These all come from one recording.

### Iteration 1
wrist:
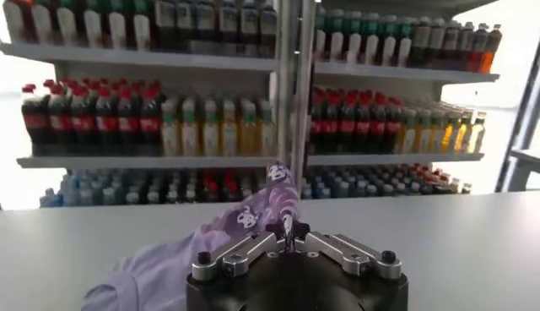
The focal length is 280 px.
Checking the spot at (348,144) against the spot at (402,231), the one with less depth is the spot at (402,231).
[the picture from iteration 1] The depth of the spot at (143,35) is 92 cm.
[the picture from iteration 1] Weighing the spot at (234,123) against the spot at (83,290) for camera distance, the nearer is the spot at (83,290).

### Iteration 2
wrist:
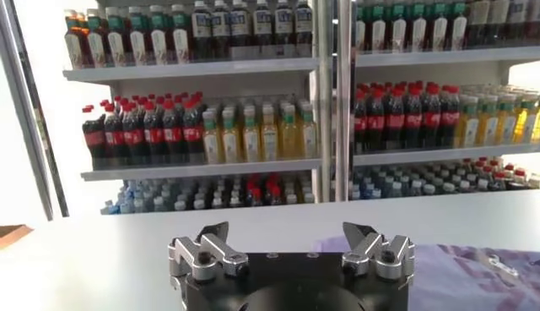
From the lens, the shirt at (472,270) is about 30 cm away.
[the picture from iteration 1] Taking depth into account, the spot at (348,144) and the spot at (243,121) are 44 cm apart.

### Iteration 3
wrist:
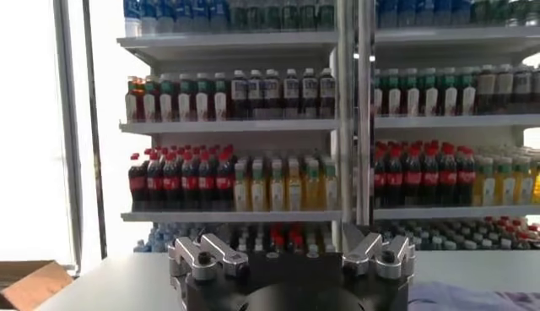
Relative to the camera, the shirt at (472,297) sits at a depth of 40 cm.
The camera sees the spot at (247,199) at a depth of 112 cm.
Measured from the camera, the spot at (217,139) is 144 cm away.
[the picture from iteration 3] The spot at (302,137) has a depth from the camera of 144 cm.
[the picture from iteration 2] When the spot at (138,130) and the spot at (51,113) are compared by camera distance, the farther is the spot at (51,113).
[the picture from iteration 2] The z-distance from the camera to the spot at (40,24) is 144 cm.
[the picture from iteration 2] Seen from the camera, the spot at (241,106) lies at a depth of 110 cm.
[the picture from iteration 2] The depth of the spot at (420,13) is 98 cm.
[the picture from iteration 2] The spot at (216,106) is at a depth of 110 cm.
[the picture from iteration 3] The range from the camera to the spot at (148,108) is 112 cm.
